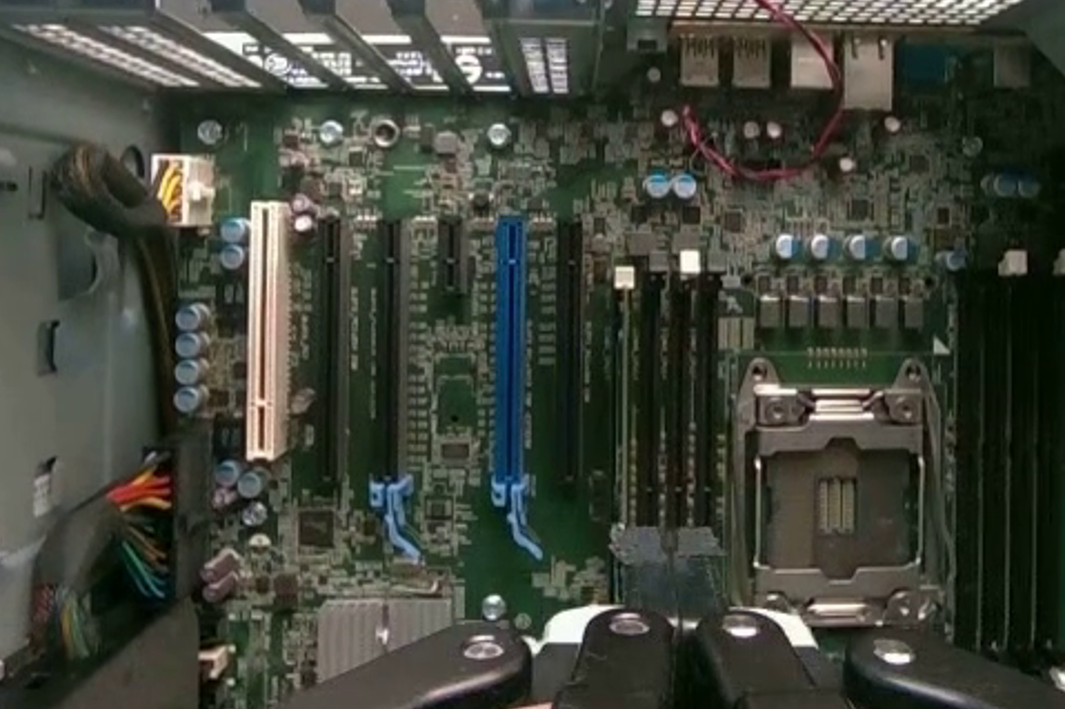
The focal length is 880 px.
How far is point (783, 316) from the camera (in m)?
0.32
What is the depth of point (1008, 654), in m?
0.31
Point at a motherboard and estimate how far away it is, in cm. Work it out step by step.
Location: (523, 363)
Endpoints: (181, 410), (956, 338)
Span in pixels = sqrt((956 - 181)**2 + (410 - 338)**2) = 778 px
Physical span ~ 27.5 cm
Depth = focal length * physical span / span in pixels = 880 * 27.5 / 778 = 31.1 cm
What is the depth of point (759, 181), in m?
0.32
